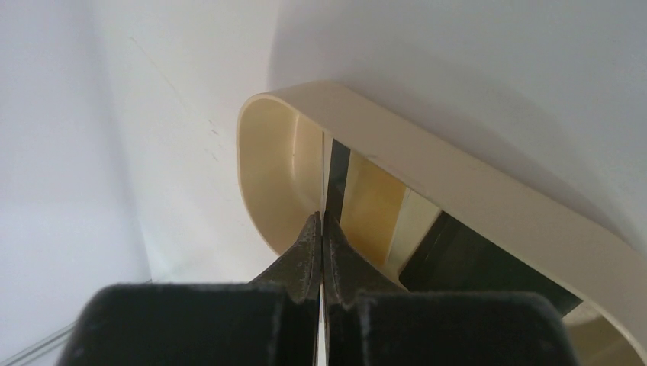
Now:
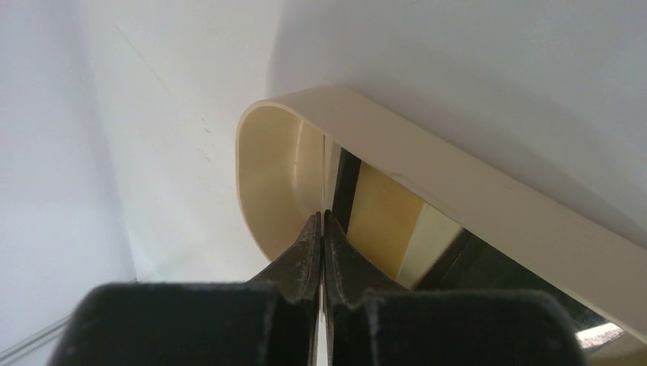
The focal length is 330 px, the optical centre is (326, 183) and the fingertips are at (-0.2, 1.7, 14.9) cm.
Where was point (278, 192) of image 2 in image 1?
[278, 184]
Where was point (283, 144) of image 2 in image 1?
[281, 137]
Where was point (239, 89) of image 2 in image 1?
[241, 91]
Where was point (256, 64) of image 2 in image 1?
[256, 66]
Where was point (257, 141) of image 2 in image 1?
[256, 134]
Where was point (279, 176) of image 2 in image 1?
[279, 168]
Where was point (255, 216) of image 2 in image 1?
[259, 210]
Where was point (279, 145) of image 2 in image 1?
[276, 140]
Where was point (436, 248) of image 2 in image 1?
[419, 230]
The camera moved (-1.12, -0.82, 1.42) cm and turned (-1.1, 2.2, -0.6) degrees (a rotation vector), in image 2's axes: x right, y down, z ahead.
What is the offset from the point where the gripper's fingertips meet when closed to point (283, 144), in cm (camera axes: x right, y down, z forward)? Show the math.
Same point in image 1: (281, 137)
Lens distortion: small
Without the rotation = (281, 137) rotated by (1.1, -2.2, 0.6) degrees = (268, 130)
Shift in x = 268 - 283 = -15 px
Pixels from centre = 268 - 326 = -58 px
Depth = (focal length * move right - pixels from centre * move ahead) / shift = (330 * (-1.12) - (-58) * 1.42) / (-15) = (-369.6 - (-82.36)) / (-15) = -287.24 / (-15) = 19.1 cm
Right of the camera = (x - centre x) * depth / focal length = (283 - 326) * 19.1 / 330 = -2.5 cm
Down from the camera = (y - centre y) * depth / focal length = (144 - 183) * 19.1 / 330 = -2.3 cm
Offset = (right, down, depth) - fingertips = (-2.5, -2.3, 19.1) - (-0.2, 1.7, 14.9) = (-2.3, -4.0, 4.2) cm
Would closing now pinch that exact spot? no
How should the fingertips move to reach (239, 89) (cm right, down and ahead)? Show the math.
Same point in image 1: (241, 91)
Lens distortion: small
Without the rotation = (241, 91) rotated by (1.1, -2.2, 0.6) degrees = (228, 82)
Shift in x = 228 - 239 = -11 px
Pixels from centre = 228 - 326 = -98 px
Depth = (focal length * move right - pixels from centre * move ahead) / shift = (330 * (-1.12) - (-98) * 1.42) / (-11) = (-369.6 - (-139.16)) / (-11) = -230.44 / (-11) = 20.9 cm
Right of the camera = (x - centre x) * depth / focal length = (239 - 326) * 20.9 / 330 = -5.5 cm
Down from the camera = (y - centre y) * depth / focal length = (89 - 183) * 20.9 / 330 = -6.0 cm
Offset = (right, down, depth) - fingertips = (-5.5, -6.0, 20.9) - (-0.2, 1.7, 14.9) = (-5.3, -7.7, 6.0) cm
Would closing now pinch that exact spot? no
